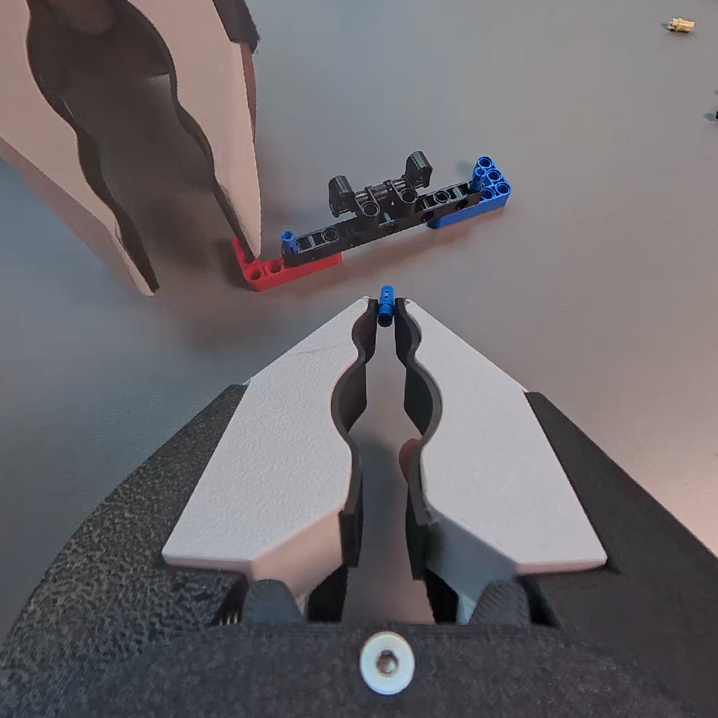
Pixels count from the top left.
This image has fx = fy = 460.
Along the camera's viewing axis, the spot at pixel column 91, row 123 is 21.4 cm out.
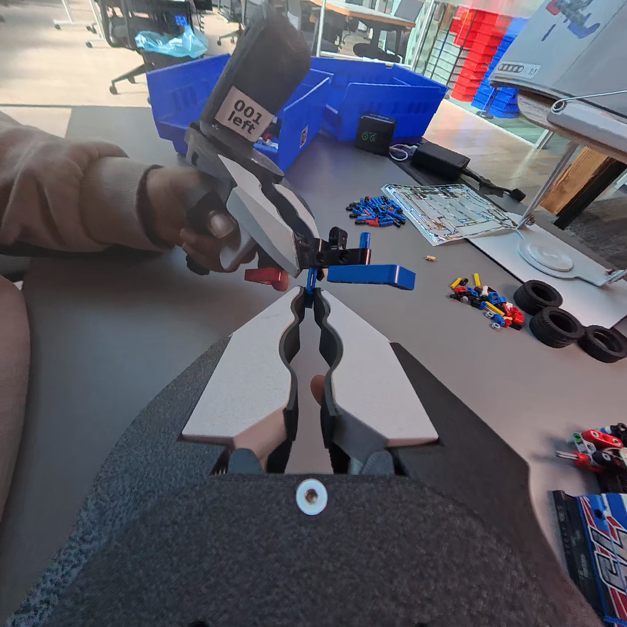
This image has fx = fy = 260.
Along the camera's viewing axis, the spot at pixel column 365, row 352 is 9.0 cm out.
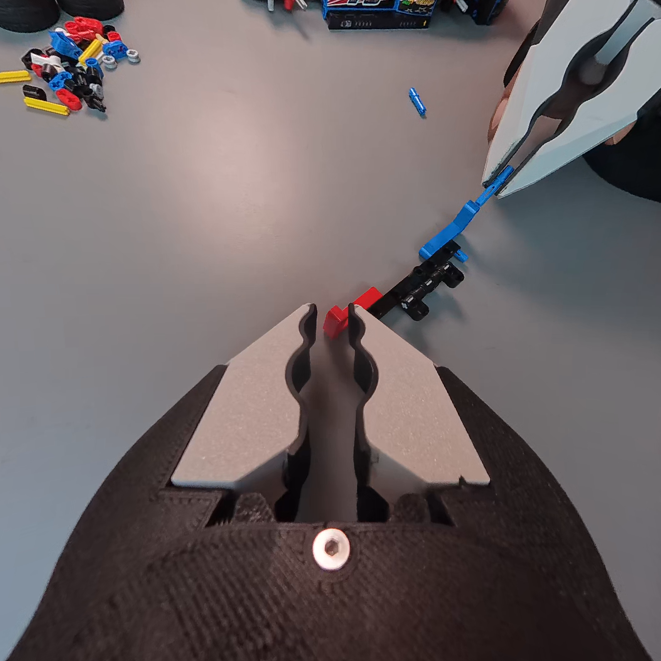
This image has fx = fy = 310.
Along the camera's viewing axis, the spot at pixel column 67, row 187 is 17.9 cm out.
